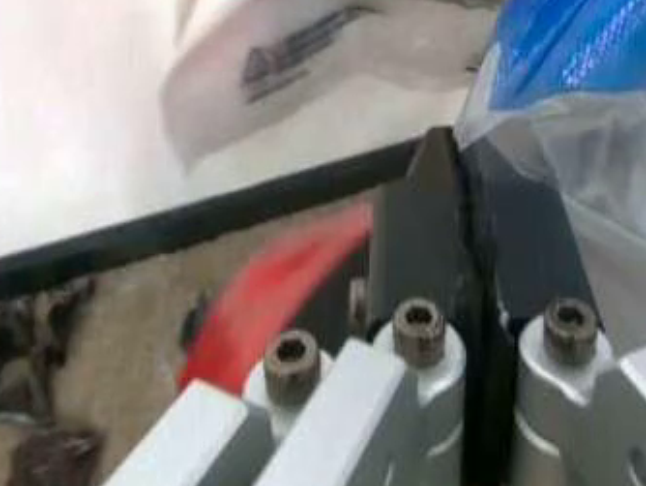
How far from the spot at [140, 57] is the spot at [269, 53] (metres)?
0.087

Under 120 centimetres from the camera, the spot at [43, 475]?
Yes.

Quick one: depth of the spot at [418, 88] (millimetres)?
484

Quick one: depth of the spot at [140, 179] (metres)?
0.525

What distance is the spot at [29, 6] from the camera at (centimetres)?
37.0

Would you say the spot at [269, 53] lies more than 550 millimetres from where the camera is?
No.

